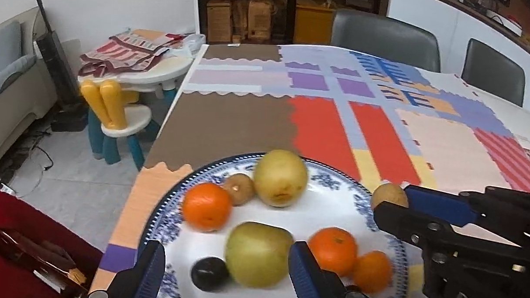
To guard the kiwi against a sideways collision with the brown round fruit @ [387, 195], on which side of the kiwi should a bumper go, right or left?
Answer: right
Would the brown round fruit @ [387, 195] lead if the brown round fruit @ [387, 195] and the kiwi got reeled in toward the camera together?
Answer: yes
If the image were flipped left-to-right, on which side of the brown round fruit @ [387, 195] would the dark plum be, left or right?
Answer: right
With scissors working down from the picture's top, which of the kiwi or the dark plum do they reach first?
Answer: the kiwi
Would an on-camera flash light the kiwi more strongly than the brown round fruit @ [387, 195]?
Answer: no
